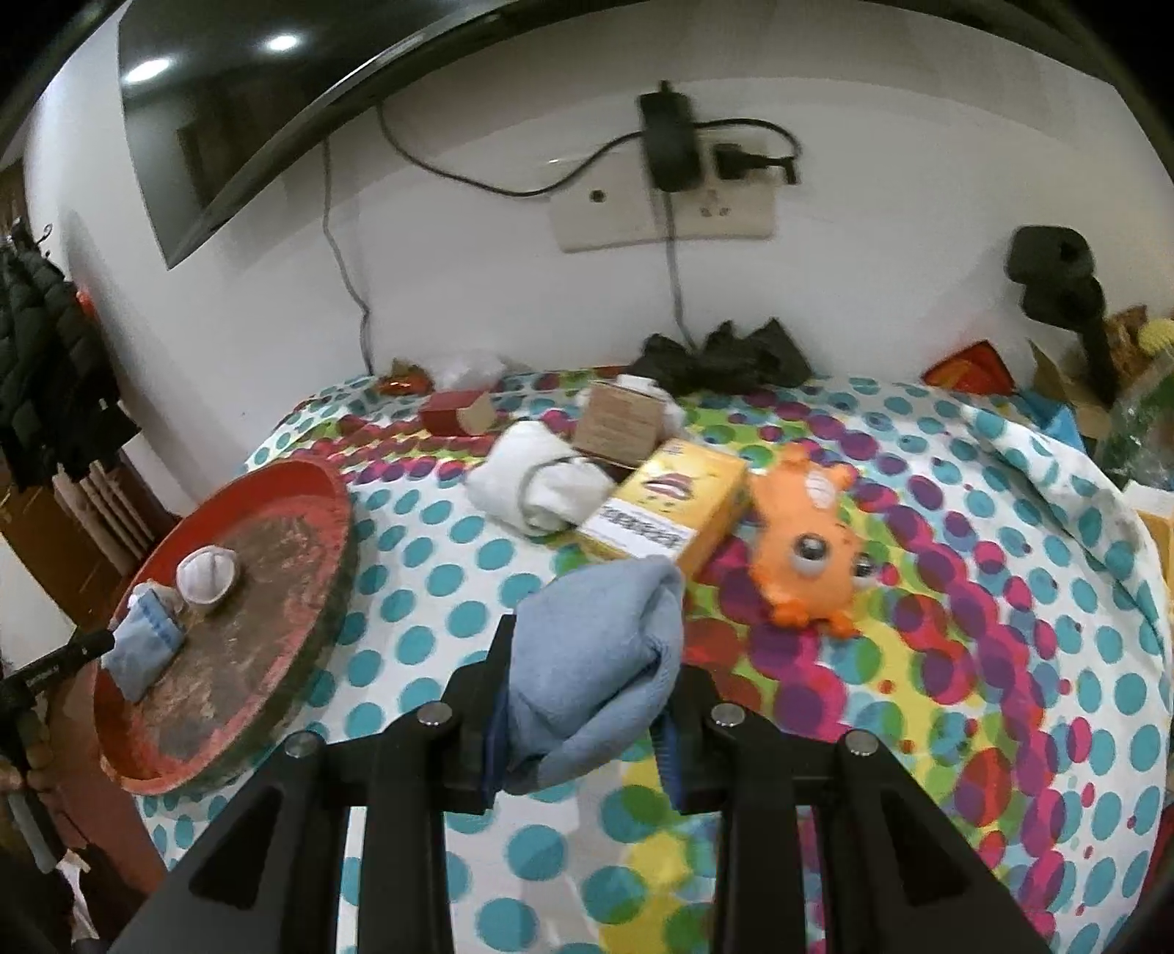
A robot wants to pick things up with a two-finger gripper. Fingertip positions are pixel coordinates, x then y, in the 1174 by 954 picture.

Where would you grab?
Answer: [[719, 556], [875, 550]]

